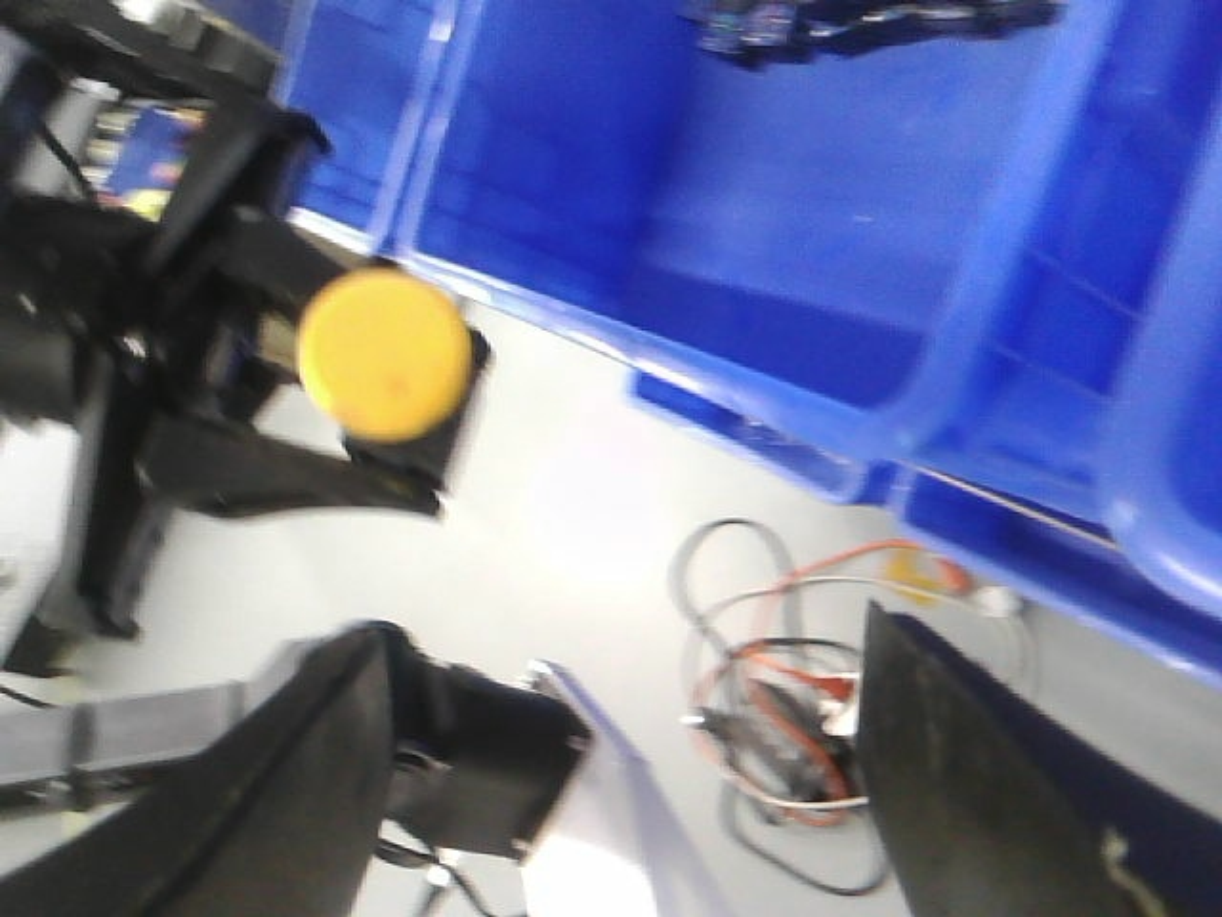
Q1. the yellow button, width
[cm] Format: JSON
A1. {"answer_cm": 4}

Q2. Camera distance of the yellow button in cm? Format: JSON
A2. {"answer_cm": 21}

